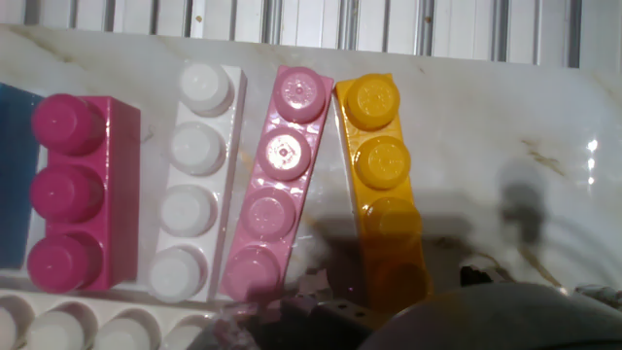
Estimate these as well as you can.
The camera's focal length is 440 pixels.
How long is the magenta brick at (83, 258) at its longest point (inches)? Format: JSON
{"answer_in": 3.5}
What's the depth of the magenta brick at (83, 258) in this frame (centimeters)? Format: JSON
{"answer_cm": 19.7}
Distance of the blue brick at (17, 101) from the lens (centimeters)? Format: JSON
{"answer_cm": 22.8}
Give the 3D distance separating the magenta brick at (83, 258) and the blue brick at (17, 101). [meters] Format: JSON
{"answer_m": 0.096}
